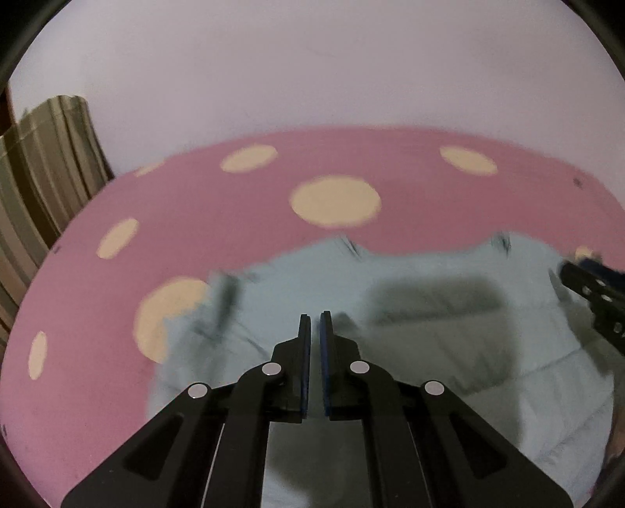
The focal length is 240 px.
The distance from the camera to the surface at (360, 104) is 432 millimetres.
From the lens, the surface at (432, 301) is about 180 millimetres away.
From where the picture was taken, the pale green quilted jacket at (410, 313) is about 172 millimetres away.
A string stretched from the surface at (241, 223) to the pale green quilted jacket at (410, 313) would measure 219 millimetres.
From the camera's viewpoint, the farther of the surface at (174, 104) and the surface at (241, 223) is the surface at (174, 104).
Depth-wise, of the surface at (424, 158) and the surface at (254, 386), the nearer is the surface at (254, 386).
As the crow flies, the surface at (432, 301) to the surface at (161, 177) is 578 millimetres.
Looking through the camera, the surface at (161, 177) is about 448 millimetres away.
